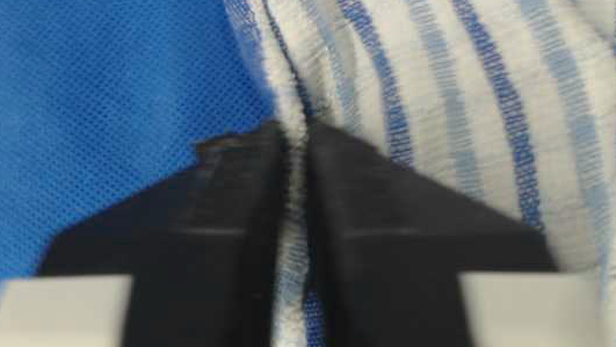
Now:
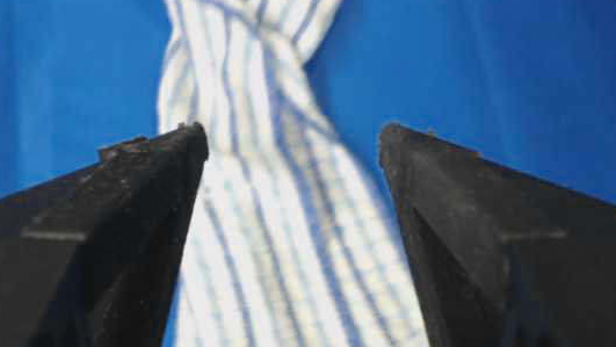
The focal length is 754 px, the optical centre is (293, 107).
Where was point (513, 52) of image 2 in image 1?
out of view
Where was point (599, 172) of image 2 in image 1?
out of view
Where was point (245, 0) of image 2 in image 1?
out of view
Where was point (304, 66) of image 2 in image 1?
out of view
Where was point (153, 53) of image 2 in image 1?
out of view
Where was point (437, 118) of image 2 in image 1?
out of view
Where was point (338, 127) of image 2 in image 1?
out of view
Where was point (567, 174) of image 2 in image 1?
out of view
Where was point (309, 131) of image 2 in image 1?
out of view
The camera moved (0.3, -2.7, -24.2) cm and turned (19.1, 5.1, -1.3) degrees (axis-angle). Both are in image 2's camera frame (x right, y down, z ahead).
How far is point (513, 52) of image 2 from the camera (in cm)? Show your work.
In image 1: out of view, so can't triangulate
Depth ~ 45.7 cm
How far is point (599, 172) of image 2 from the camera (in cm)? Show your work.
In image 1: out of view, so can't triangulate
Depth ~ 43.0 cm
